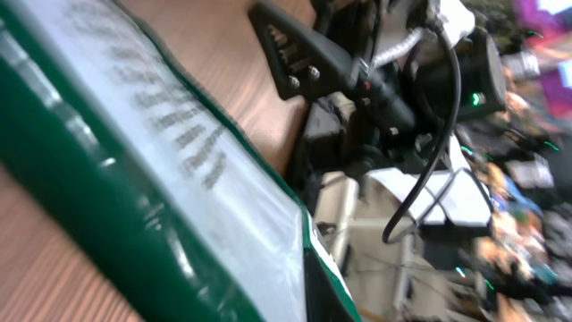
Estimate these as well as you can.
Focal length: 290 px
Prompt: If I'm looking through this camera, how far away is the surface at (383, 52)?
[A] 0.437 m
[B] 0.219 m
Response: B

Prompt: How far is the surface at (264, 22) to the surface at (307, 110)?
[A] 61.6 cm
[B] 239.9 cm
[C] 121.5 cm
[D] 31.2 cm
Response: D

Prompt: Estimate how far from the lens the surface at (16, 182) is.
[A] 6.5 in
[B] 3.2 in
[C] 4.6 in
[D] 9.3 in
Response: D

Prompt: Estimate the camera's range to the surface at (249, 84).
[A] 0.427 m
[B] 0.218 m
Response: A

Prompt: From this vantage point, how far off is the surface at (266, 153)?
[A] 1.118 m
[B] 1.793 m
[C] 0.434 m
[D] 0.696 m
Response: C

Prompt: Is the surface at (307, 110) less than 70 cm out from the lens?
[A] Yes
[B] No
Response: A

